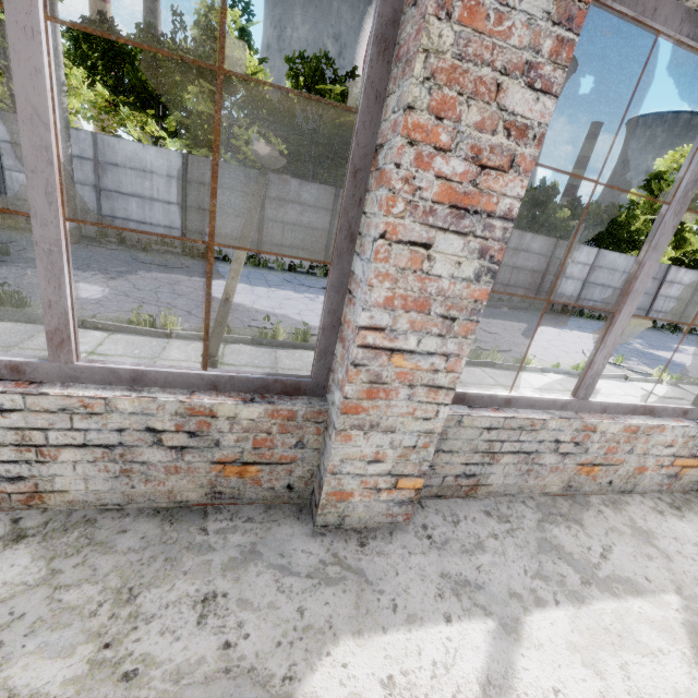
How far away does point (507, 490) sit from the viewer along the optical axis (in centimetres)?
258

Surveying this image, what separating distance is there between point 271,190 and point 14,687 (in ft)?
51.3

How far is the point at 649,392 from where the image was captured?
31.3 feet

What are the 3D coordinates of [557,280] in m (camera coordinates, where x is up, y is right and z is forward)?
(3.55, 10.87, 18.17)

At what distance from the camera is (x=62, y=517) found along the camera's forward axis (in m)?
1.79

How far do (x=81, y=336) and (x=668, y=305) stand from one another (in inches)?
1170

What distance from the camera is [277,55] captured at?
67.4m

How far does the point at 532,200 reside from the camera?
2284 centimetres

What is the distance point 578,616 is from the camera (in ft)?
6.07

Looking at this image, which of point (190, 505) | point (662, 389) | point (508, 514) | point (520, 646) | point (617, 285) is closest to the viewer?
point (520, 646)

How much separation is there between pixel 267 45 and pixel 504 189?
298ft

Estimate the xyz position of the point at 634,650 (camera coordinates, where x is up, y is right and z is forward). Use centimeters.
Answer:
(-150, 142, 174)

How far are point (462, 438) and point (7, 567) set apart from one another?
2.39m

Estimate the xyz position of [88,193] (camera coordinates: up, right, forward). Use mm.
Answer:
(5914, -9899, 13281)

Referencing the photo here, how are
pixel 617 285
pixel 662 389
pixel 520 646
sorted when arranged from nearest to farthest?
pixel 520 646
pixel 662 389
pixel 617 285

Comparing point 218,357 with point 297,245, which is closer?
point 218,357

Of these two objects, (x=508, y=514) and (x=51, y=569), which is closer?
(x=51, y=569)

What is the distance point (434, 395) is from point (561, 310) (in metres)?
21.2

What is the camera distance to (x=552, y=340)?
1299 cm

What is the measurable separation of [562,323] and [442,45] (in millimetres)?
18486

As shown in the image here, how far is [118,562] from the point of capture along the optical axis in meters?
1.65

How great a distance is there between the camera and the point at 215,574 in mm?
1684
